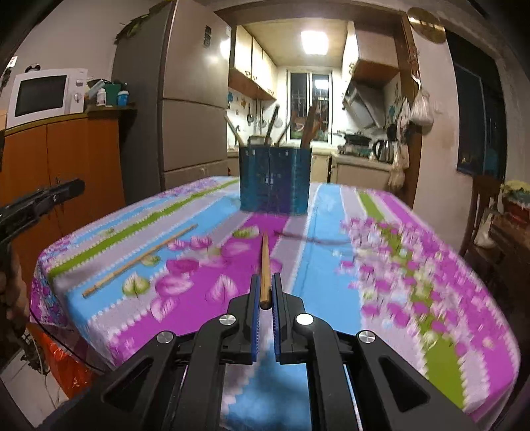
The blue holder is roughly 14.0 centimetres across.
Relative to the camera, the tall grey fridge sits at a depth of 65.4 centimetres.
